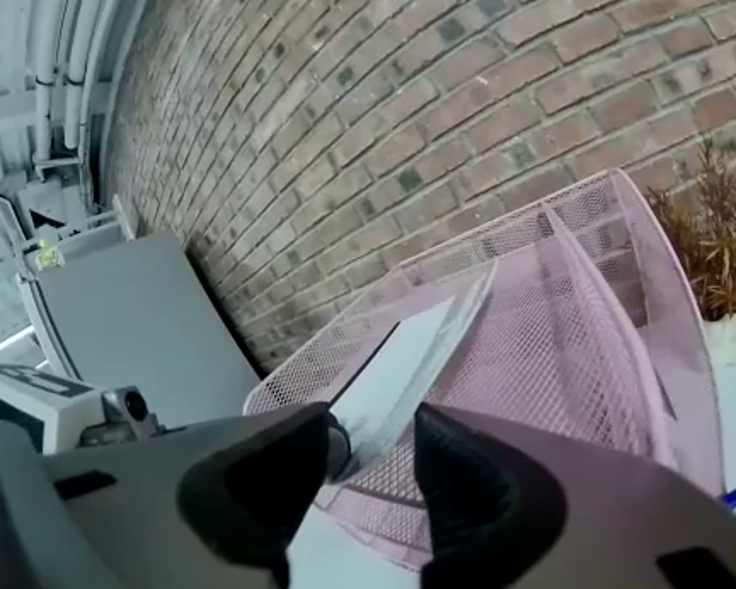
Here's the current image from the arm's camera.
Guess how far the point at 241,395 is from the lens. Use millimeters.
801 millimeters
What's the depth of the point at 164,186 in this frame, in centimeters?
81.3 centimeters
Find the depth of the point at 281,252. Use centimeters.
64.4 centimeters
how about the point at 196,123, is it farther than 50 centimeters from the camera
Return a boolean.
True
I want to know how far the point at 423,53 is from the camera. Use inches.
12.1 inches
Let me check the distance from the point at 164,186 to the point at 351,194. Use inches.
34.3 inches
